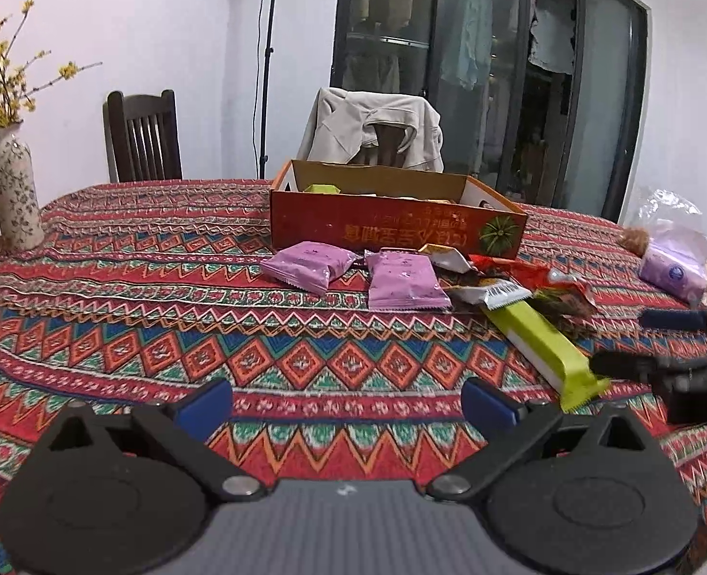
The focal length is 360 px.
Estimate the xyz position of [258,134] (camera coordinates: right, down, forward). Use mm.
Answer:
(-488, -789, 1698)

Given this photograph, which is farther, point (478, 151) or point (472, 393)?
point (478, 151)

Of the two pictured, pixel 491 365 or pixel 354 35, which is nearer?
pixel 491 365

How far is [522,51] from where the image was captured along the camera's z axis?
1.688 m

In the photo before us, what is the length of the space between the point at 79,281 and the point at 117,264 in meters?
0.053

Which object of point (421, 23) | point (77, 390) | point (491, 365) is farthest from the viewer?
point (421, 23)

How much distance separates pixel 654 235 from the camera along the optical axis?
475 millimetres

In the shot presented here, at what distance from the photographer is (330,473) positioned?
0.560 ft

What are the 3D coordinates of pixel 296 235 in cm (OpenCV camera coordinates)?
(-6.5, -6.0, 40.8)

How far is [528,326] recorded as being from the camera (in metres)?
0.274

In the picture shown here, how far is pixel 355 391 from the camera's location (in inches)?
8.95

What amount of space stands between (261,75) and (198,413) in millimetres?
1901

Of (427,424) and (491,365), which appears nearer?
(427,424)

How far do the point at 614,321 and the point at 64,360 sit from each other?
0.536 metres

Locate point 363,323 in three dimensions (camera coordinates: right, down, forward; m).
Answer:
(0.009, 0.030, 0.297)

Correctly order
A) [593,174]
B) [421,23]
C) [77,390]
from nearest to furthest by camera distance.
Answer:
[77,390] < [421,23] < [593,174]

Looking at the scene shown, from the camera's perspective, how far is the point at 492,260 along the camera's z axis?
352 mm

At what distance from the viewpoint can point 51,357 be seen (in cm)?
20.5

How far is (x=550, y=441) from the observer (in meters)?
0.076

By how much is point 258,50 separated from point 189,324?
1.816 meters

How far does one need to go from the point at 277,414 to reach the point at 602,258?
0.589 m

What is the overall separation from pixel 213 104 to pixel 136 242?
148.3 cm

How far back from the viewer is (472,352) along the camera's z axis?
27.3 centimetres
